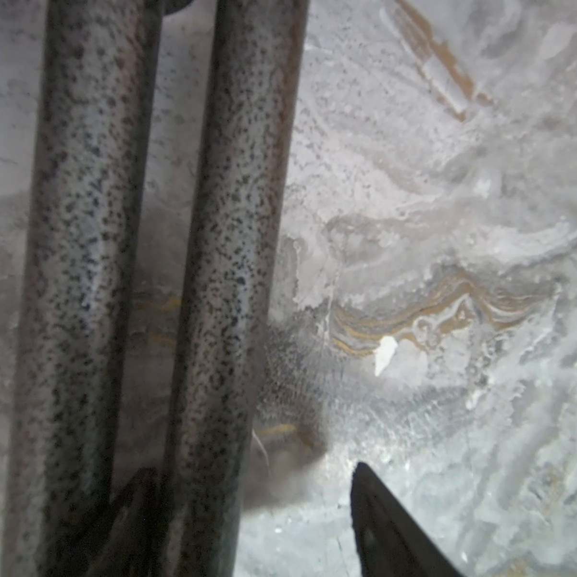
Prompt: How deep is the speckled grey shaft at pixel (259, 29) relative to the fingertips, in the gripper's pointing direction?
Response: 2.3cm

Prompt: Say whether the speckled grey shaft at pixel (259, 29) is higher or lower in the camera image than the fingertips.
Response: higher

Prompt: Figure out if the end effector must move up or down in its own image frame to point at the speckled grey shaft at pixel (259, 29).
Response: up

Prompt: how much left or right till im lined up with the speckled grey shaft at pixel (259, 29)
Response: right: 0.1cm

